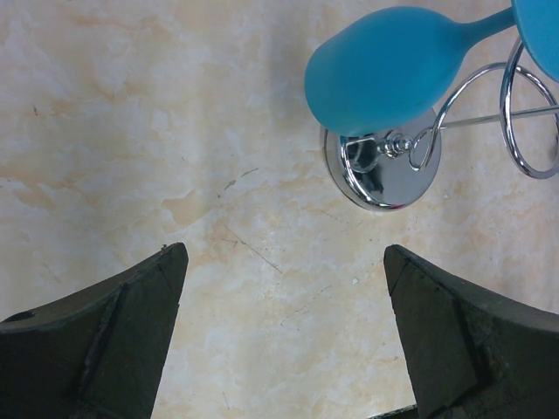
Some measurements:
Tell me how far into the scene the point at (184, 235) sits, measured from the camera.
(A) 18 cm
(B) 30 cm
Answer: B
the depth at the point at (189, 363)?
(A) 45 cm
(B) 66 cm
(C) 31 cm
(D) 97 cm
Answer: C
closer to camera: the point at (369, 87) or the point at (176, 17)?
(A) the point at (369, 87)
(B) the point at (176, 17)
Answer: A
is the camera less than 10 cm away from the point at (230, 286)
(A) No
(B) Yes
Answer: A
